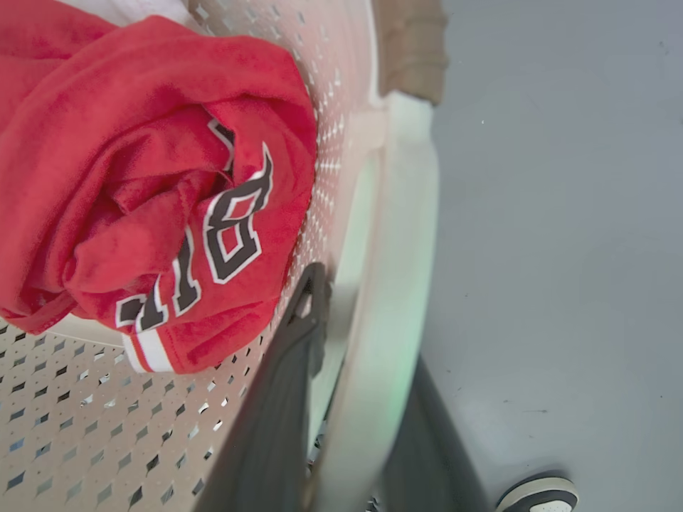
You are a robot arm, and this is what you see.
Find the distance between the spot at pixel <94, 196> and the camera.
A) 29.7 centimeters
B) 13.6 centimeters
B
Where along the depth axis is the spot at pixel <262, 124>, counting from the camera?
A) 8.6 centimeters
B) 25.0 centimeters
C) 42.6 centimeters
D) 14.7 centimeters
D
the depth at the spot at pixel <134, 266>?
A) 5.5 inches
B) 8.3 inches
A
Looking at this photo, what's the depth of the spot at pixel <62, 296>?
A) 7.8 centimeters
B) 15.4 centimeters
B
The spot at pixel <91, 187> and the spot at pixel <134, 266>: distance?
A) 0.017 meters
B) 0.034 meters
B
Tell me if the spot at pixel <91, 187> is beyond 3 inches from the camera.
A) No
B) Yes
B
